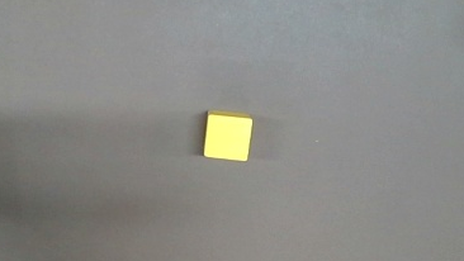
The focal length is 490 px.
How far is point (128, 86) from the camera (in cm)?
58.7
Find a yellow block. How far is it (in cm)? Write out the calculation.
Position in the image: (228, 134)
Edges: (225, 158), (231, 113)
Apparent size = √((231 - 225)² + (158 - 113)²) = 45 px
Physical size ≈ 5.1 cm
Depth = focal length × physical size / apparent size = 490 × 5.1 / 45 = 55.5 cm
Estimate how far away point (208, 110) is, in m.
0.590
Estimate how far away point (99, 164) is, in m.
0.609
